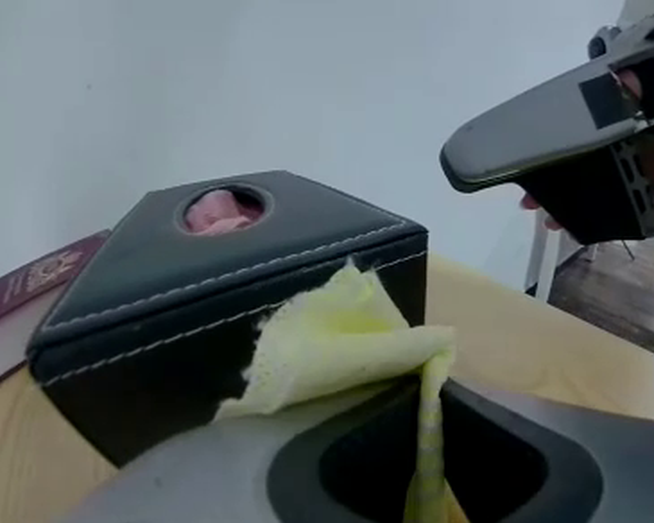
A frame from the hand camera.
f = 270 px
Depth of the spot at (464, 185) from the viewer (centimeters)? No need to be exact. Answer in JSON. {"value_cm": 10}
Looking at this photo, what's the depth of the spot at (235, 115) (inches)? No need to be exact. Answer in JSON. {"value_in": 17}
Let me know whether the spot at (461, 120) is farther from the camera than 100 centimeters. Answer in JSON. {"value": false}
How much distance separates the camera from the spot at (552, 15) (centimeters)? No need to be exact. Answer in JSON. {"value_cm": 52}
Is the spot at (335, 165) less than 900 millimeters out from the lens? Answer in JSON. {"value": true}
